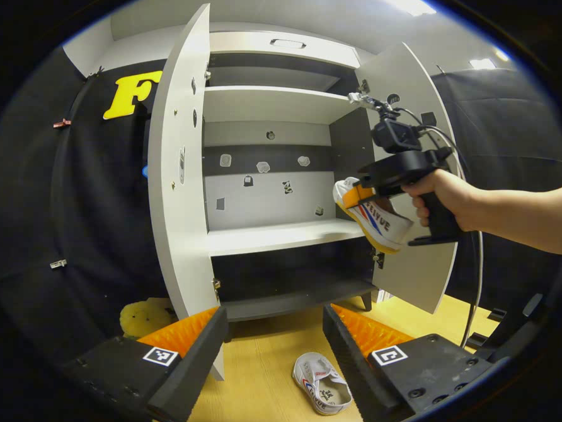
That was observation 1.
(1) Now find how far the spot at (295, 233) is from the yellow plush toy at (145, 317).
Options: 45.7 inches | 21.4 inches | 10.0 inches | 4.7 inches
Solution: 21.4 inches
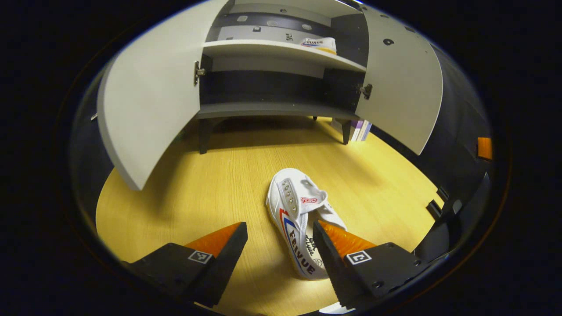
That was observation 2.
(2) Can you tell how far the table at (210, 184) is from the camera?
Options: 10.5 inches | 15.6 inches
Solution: 10.5 inches
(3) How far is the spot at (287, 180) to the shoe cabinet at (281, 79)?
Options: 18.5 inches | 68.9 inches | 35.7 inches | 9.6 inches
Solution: 18.5 inches
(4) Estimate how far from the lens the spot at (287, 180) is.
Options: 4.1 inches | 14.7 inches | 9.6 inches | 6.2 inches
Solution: 9.6 inches
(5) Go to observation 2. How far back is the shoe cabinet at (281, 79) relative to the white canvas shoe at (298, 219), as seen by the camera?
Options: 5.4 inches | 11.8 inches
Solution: 11.8 inches
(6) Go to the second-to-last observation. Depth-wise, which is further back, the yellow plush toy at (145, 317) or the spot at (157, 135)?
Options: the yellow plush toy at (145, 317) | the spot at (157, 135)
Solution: the yellow plush toy at (145, 317)
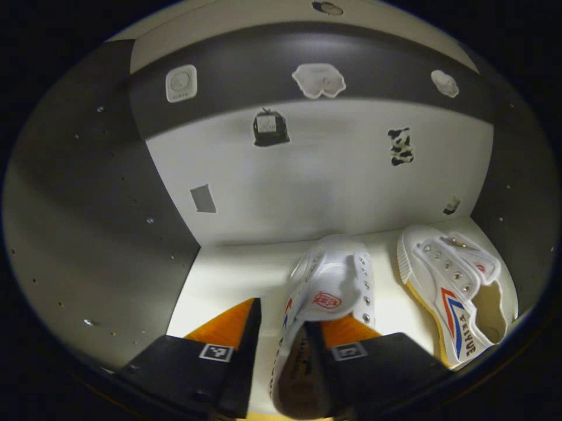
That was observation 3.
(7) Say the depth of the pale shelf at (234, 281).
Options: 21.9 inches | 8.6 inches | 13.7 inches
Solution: 8.6 inches
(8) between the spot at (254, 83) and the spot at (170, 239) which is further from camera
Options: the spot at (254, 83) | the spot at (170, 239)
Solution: the spot at (170, 239)
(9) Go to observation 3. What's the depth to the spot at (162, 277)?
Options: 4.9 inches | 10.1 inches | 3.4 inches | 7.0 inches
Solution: 7.0 inches
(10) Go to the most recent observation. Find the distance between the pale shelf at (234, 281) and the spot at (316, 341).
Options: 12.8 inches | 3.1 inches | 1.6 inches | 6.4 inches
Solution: 6.4 inches
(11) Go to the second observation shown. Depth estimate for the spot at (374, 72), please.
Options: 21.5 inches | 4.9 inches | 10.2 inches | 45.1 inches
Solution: 10.2 inches
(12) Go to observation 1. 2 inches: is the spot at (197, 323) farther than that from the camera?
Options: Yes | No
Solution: Yes
